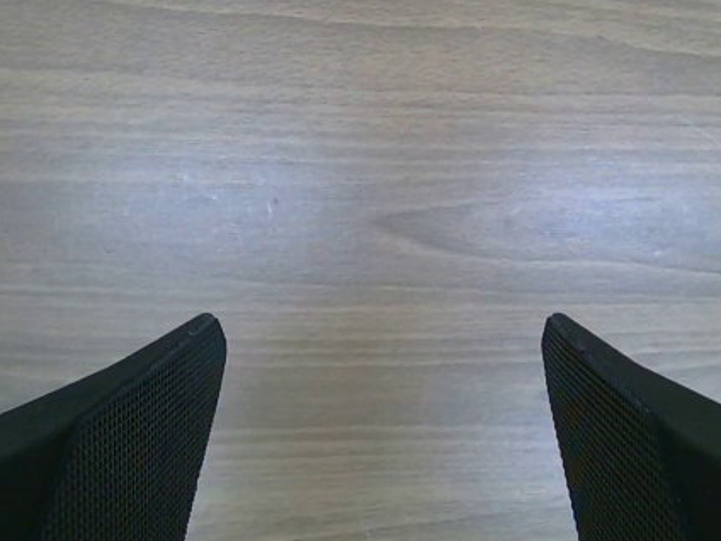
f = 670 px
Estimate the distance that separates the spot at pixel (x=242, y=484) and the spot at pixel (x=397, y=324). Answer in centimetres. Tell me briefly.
Roughly 8.5 centimetres in a straight line.
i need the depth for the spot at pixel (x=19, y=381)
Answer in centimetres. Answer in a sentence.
It's roughly 25.6 centimetres from the lens.
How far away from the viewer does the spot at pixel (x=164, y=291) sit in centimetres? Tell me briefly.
Estimated at 25.9 centimetres.
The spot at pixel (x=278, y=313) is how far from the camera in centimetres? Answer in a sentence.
I'd say 26.1 centimetres.
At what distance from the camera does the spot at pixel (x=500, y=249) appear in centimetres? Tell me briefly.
Maybe 26.5 centimetres.
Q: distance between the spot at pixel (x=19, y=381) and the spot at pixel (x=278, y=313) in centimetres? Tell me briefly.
Close to 9.8 centimetres.
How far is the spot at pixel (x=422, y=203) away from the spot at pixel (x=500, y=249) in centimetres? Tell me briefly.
3.7 centimetres
